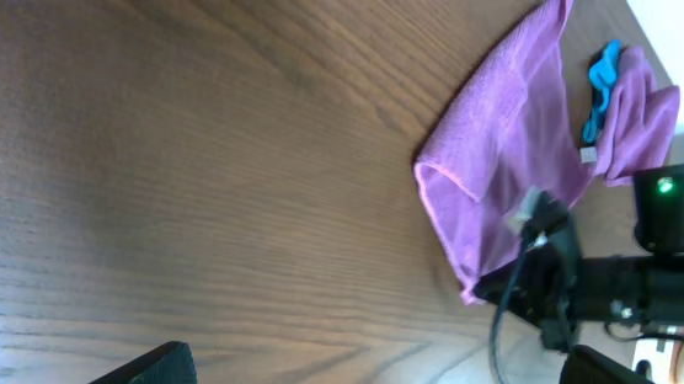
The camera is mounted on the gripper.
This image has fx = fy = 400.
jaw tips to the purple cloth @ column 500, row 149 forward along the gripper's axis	13 in
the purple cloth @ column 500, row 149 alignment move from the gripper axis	right: 5 in / down: 2 in
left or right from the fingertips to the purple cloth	right
